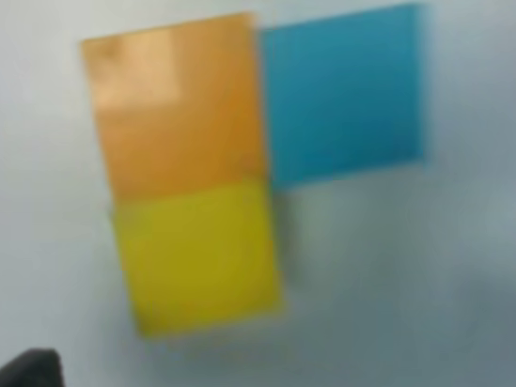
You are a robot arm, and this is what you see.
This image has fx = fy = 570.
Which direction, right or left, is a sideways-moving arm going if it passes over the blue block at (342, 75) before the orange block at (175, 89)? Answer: left
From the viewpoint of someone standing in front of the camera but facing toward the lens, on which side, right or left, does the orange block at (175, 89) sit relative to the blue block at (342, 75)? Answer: right
